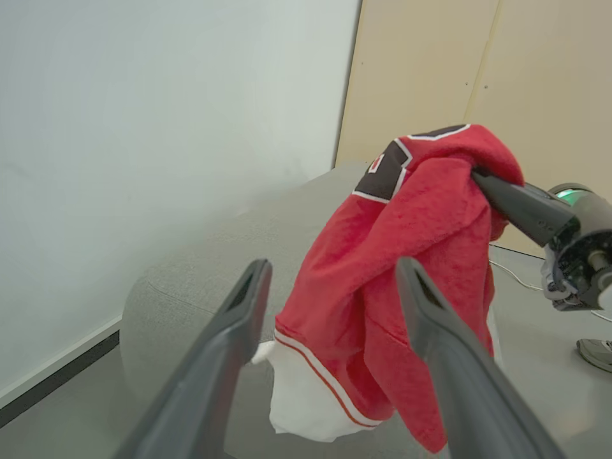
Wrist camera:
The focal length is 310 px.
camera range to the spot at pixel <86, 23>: 50 cm.
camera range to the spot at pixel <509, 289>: 113 cm.
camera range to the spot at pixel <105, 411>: 58 cm.
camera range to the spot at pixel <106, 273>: 66 cm.
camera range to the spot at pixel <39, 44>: 46 cm.
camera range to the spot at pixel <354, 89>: 142 cm.
